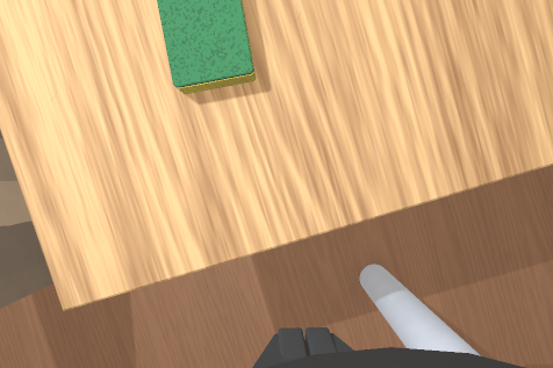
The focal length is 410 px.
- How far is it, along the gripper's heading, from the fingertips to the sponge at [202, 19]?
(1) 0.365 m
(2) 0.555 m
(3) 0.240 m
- (3) 0.240 m
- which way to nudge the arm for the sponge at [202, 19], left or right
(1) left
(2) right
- (1) left
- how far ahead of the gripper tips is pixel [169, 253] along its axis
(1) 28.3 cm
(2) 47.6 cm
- (1) 28.3 cm
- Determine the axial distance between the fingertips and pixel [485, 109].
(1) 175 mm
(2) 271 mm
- (2) 271 mm
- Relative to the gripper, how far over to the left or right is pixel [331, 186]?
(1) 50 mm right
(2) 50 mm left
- (1) 50 mm right
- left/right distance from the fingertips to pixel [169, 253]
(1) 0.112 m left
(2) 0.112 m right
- (1) 0.112 m left
